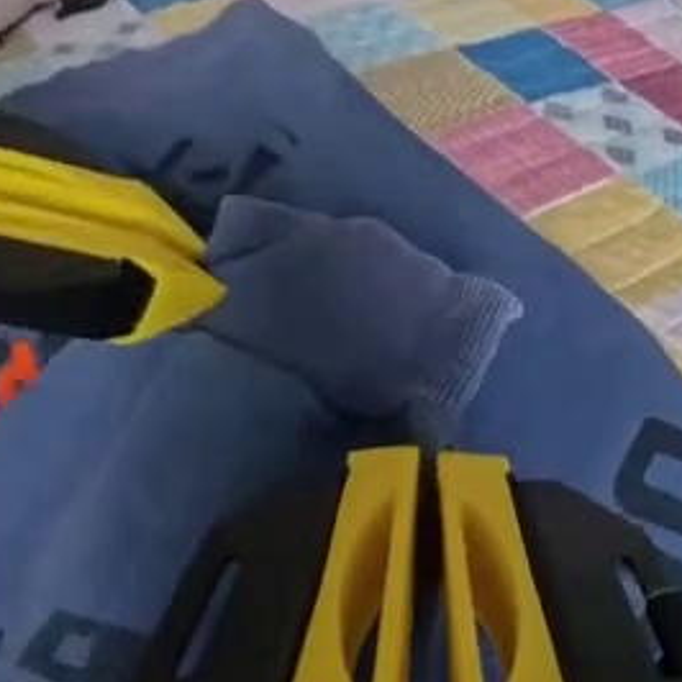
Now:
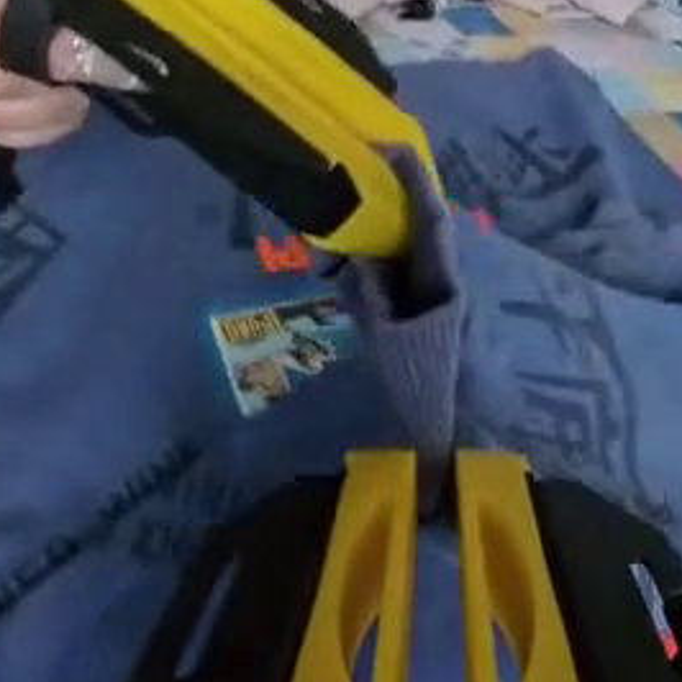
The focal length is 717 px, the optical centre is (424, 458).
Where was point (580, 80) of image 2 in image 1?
[287, 38]
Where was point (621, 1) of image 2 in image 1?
out of view
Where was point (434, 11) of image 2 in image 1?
out of view
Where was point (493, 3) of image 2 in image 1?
out of view
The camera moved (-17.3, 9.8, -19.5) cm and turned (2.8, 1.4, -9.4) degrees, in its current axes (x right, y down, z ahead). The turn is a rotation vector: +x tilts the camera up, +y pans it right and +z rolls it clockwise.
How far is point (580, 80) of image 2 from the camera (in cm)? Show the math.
Same point in image 1: (287, 38)
Lens distortion: too large to triangulate
Estimated depth ~ 53.9 cm
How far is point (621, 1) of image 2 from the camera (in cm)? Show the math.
Same point in image 1: out of view, so can't triangulate
Estimated depth ~ 67.4 cm
